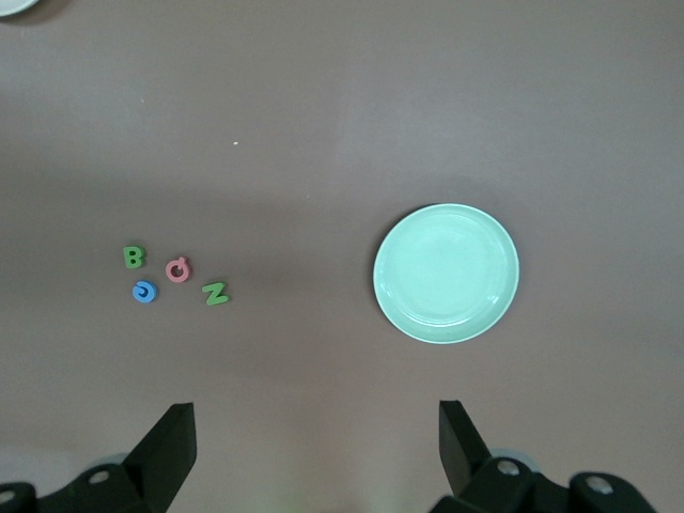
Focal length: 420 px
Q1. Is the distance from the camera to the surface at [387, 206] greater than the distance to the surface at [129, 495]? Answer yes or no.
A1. yes

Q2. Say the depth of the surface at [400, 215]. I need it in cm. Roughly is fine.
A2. 57 cm

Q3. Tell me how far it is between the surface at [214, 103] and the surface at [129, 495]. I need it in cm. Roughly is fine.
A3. 53 cm

